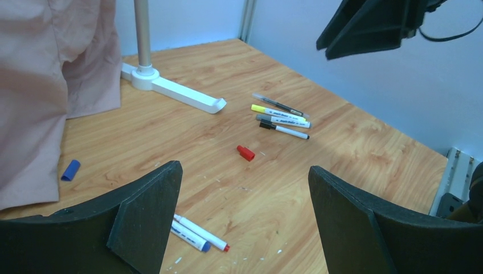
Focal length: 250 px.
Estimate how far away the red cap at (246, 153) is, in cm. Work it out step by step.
Actual span ≈ 3.4 cm
Endpoints: (237, 147), (253, 158)
Span in the image = √((253 − 237)² + (158 − 147)²) = 19 px
Distance = focal length × actual span ÷ span in the image = 250 × 3.4 ÷ 19 = 44.7 cm
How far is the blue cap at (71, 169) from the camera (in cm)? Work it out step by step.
Actual span ≈ 3.0 cm
Endpoints: (65, 180), (77, 160)
Span in the image = √((77 − 65)² + (180 − 160)²) = 23 px
Distance = focal length × actual span ÷ span in the image = 250 × 3.0 ÷ 23 = 32.6 cm
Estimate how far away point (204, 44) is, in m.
0.758
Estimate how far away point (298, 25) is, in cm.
76.1
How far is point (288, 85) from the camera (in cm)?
66.9
